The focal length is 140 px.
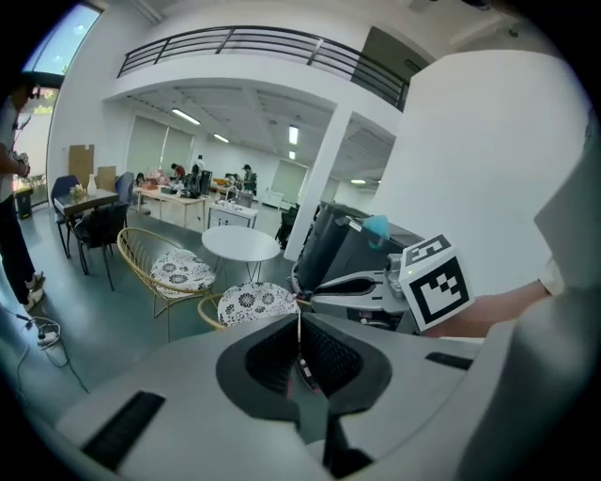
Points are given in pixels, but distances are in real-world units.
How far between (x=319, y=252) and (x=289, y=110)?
9.424ft

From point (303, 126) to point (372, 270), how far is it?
11.363ft

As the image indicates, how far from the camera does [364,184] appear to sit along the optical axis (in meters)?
5.036

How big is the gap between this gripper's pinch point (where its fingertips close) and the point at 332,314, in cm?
8.4

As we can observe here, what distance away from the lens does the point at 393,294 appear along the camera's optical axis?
13.8 centimetres

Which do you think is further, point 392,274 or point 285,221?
point 285,221

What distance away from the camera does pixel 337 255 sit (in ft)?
2.999

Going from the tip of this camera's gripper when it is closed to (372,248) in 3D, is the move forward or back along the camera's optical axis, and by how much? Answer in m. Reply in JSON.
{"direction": "forward", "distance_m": 0.474}

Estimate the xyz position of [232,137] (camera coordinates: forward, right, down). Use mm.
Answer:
(4462, -2587, -3969)

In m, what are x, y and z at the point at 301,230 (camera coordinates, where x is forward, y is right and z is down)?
(2.110, 0.036, -0.144)

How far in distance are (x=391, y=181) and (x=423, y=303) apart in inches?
78.92

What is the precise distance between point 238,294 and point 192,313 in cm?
66.0

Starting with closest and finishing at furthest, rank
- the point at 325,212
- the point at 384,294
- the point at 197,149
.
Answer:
the point at 384,294, the point at 325,212, the point at 197,149

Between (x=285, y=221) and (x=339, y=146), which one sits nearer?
(x=339, y=146)

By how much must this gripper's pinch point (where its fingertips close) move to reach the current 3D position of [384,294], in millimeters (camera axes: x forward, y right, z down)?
(39, 94, 12)

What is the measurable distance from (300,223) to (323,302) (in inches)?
76.00

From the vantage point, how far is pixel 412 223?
3.620 feet

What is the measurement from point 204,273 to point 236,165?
581.7cm

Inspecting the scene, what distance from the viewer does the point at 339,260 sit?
33.25 inches

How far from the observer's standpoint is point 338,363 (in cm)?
6.4

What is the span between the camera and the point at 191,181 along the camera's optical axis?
2.060 metres

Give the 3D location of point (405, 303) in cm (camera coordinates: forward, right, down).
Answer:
(12.4, 11.3, 6.9)

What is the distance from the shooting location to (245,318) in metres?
0.588

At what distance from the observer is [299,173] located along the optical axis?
5317 mm

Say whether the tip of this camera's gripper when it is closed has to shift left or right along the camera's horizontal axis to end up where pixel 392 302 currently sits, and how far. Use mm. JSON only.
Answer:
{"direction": "right", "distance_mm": 96}

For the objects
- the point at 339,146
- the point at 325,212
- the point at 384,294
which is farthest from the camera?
the point at 339,146

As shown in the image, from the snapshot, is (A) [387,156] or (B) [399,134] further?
(A) [387,156]
